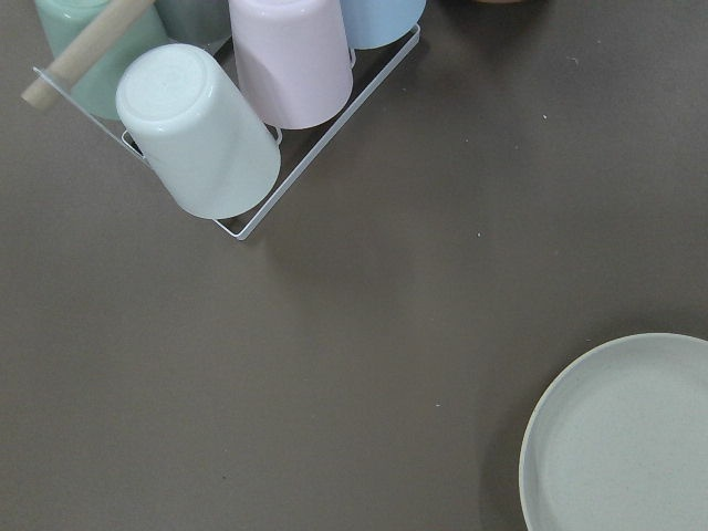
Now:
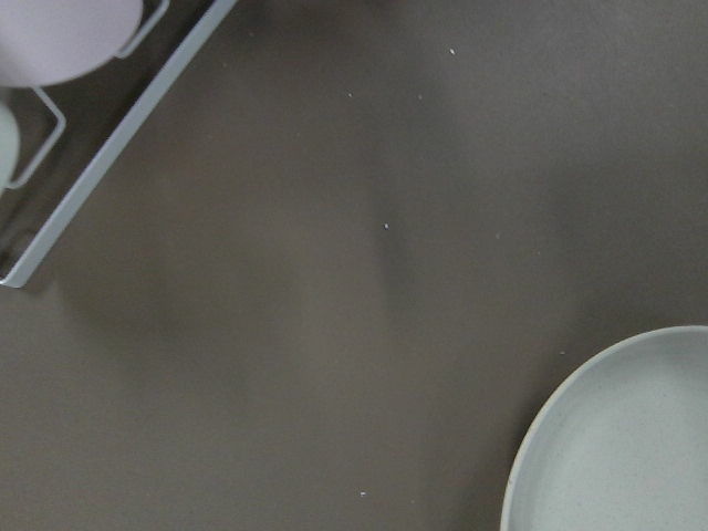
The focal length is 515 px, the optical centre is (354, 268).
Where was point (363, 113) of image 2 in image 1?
[474, 154]
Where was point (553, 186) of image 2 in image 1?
[602, 222]
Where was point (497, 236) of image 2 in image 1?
[555, 252]
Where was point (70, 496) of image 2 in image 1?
[257, 373]
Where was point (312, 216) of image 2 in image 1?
[429, 221]
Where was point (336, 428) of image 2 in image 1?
[426, 361]
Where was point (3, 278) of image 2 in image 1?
[237, 233]
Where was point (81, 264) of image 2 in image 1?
[277, 232]
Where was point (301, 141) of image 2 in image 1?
[428, 168]
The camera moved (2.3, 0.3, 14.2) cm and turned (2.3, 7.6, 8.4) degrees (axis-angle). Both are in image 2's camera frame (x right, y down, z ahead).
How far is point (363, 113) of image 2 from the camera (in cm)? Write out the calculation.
Same point in image 1: (474, 154)
Lens distortion: small
Corrected for the turn = (474, 154) rotated by (-2.3, -7.6, -8.4) degrees = (387, 167)
Parallax in y = 167 - 113 = 54 px
Pixels from centre = 167 - 268 = -101 px
Depth = (focal length * move down - pixels from centre * move ahead) / parallax = (515 * 0.3 - (-101) * 14.2) / 54 = (154.5 - (-1434.2)) / 54 = 1588.7 / 54 = 29.4 cm
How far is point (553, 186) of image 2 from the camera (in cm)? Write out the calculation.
Same point in image 1: (602, 222)
Lens distortion: small
Corrected for the turn = (602, 222) rotated by (-2.3, -7.6, -8.4) degrees = (515, 216)
Parallax in x = 515 - 553 = -38 px
Pixels from centre = 515 - 354 = 161 px
Depth = (focal length * move right - pixels from centre * move ahead) / parallax = (515 * 2.3 - 161 * 14.2) / (-38) = (1184.5 - 2286.2) / (-38) = -1101.7 / (-38) = 29.0 cm
